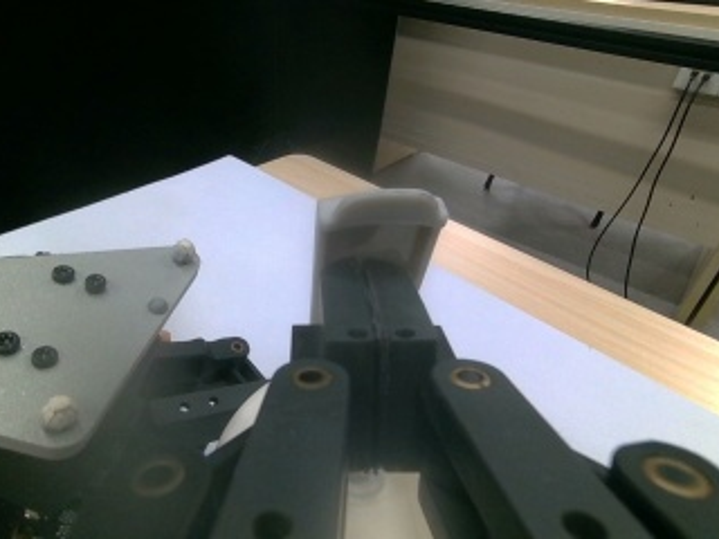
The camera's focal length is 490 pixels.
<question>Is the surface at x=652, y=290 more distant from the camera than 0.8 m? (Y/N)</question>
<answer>Y</answer>
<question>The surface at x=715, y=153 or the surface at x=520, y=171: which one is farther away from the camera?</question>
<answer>surface at x=520, y=171</answer>
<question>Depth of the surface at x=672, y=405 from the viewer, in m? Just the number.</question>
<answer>0.30</answer>
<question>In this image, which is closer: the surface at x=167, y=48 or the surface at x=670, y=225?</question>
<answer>surface at x=167, y=48</answer>
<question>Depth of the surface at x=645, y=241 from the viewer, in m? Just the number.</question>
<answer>1.76</answer>
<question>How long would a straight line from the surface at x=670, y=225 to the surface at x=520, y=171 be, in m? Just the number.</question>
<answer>0.40</answer>
